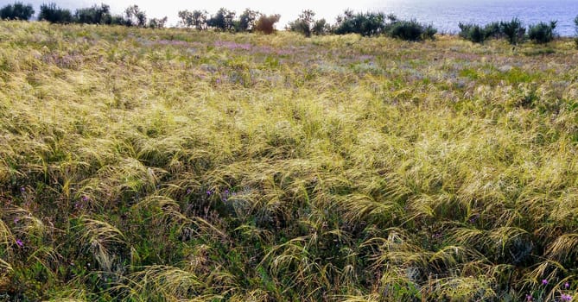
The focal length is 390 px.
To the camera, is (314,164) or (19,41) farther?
(19,41)

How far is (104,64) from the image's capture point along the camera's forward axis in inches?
372

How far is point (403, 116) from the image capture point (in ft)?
21.5

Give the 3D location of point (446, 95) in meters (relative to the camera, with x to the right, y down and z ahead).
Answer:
(3.43, -1.22, 8.51)

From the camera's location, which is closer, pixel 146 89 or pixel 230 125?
pixel 230 125

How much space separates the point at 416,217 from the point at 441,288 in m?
0.97

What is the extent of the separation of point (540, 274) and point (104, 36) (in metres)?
19.3

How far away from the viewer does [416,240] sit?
337cm

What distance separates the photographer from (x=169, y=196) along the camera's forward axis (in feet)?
13.3

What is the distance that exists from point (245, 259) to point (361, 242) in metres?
1.06

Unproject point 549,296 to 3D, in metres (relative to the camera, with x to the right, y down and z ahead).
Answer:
(1.73, 0.97, 2.60)

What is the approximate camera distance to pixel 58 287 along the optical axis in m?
2.73

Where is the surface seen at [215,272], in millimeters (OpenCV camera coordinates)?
(-548, 905, 2906)

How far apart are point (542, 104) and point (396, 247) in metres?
6.12

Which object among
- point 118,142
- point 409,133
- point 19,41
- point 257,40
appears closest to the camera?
point 118,142

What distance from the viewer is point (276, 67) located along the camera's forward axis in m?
11.8

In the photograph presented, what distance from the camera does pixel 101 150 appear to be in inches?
181

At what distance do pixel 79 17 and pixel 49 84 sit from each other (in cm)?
3526

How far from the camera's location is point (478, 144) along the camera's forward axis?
16.0ft

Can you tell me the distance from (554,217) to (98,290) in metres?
3.86

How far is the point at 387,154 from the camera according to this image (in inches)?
191

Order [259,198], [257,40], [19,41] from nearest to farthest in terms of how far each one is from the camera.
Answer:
[259,198] < [19,41] < [257,40]
